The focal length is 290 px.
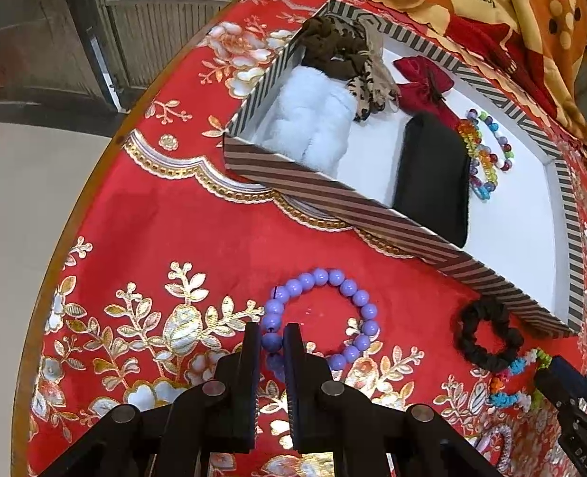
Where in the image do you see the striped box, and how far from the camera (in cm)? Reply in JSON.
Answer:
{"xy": [368, 212], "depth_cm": 15.2}

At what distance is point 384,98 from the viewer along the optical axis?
0.648 ft

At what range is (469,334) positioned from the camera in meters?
0.158

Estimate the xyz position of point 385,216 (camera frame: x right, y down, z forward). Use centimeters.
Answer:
(4.8, -1.2, 14.9)

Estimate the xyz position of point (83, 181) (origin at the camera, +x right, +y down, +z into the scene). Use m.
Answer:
(-0.850, -0.255, 0.959)

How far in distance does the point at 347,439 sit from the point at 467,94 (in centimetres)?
34.5

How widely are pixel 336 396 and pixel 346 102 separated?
162 mm

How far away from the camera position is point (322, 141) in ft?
0.482

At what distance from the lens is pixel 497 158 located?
8.97 inches

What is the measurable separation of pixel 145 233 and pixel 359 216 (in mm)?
120

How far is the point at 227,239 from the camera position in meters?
0.160

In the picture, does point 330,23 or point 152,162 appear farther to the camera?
point 330,23

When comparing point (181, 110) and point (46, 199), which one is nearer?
point (181, 110)

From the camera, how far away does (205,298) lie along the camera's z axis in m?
0.148

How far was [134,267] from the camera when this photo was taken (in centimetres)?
14.2

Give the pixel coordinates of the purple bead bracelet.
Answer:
[323, 319]

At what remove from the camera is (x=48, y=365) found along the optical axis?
0.106 m

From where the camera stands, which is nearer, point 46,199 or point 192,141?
point 192,141
